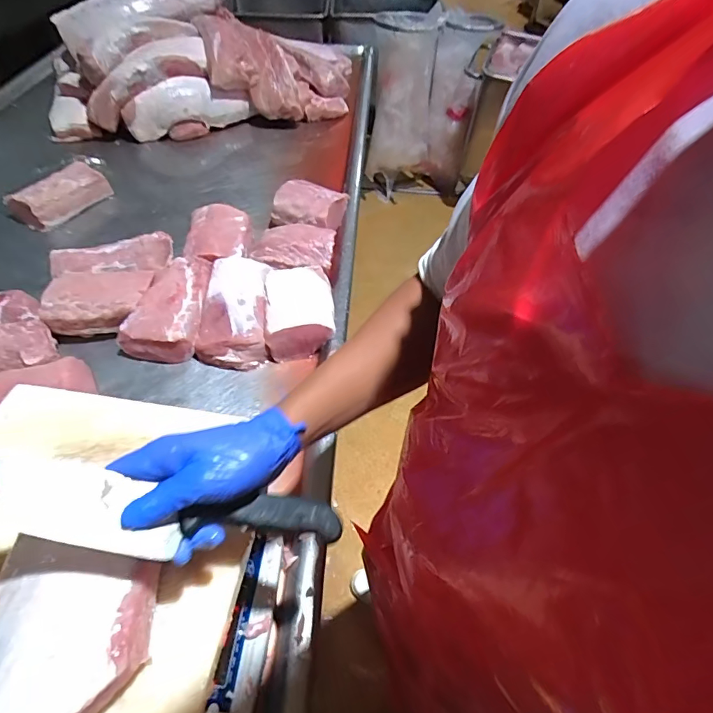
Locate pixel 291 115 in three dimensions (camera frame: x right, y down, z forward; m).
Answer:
(-0.195, -0.717, 1.336)

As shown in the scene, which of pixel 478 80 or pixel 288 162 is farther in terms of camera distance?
pixel 478 80

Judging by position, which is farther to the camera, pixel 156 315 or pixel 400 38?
pixel 400 38

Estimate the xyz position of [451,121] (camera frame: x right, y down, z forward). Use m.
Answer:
(0.526, -1.303, 2.492)

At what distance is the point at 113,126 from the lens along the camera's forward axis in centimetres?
127.8

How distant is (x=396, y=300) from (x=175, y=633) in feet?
1.116

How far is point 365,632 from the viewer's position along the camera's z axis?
3.959 ft

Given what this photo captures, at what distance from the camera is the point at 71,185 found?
3.350ft

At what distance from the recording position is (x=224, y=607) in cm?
37.7

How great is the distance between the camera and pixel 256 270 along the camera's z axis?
2.795 ft

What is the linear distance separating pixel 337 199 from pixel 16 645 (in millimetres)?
884

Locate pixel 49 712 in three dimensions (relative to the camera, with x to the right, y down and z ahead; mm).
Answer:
(-197, 229, 288)

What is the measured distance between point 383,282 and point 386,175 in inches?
32.27

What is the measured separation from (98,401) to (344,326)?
41.3cm

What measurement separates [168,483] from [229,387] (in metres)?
0.418

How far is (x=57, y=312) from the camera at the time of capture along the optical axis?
0.742 m

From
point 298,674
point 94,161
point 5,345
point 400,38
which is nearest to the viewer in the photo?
point 298,674

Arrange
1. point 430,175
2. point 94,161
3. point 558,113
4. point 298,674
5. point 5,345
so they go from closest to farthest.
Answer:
point 558,113, point 298,674, point 5,345, point 94,161, point 430,175

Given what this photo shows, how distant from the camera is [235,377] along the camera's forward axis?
2.447 feet

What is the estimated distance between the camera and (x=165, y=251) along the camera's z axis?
34.98 inches

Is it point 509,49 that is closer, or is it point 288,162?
point 288,162

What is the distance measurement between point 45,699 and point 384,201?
274.9 cm

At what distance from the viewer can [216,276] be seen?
833 mm
